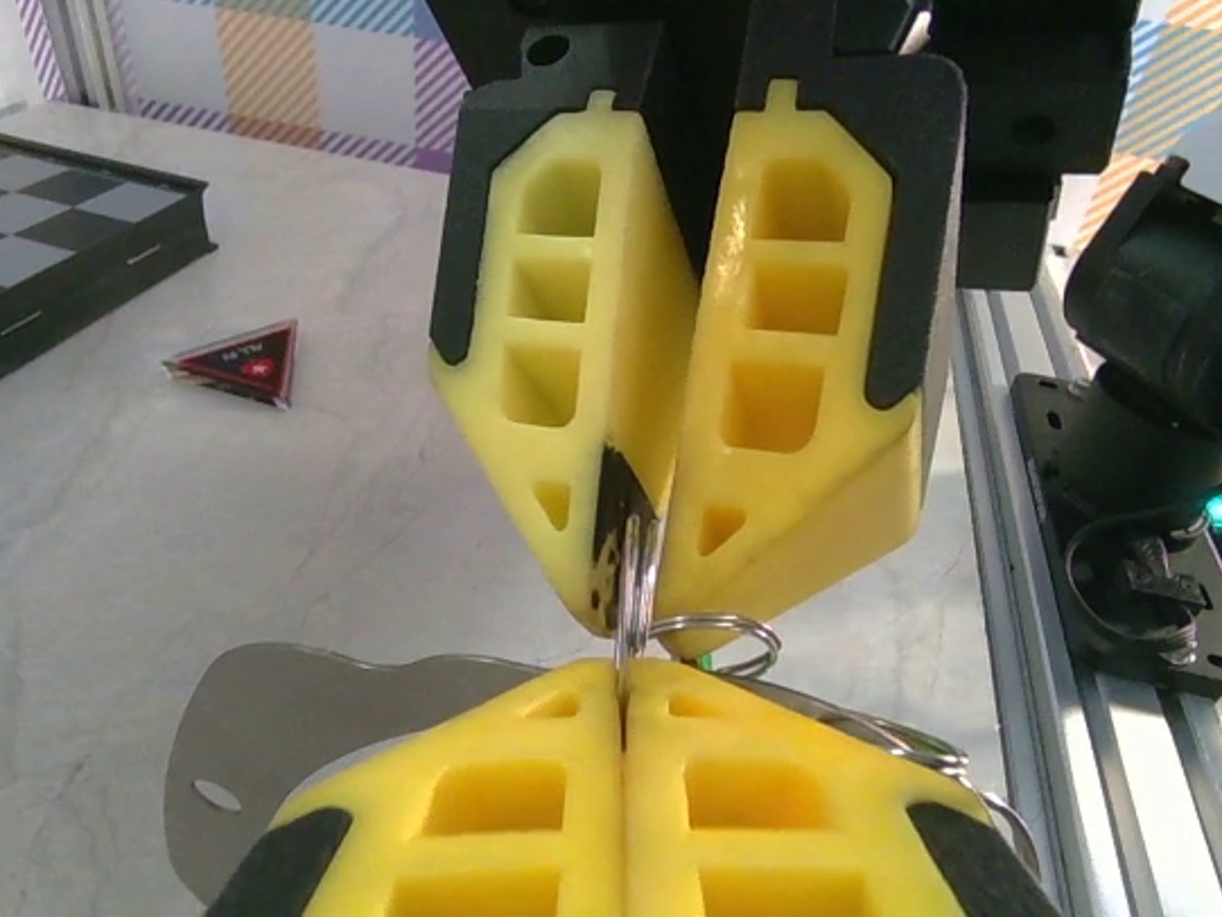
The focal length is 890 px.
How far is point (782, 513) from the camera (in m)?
0.10
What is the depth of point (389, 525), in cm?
35.9
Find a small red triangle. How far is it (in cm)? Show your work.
Pixel: (251, 364)
Edges: (182, 353), (292, 365)
Span in pixels = sqrt((292 - 182)**2 + (365 - 353)**2) = 111 px
True span ~ 5.4 cm
Depth = focal length * true span / span in pixels = 890 * 5.4 / 111 = 43.3 cm
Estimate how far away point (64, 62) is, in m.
0.74
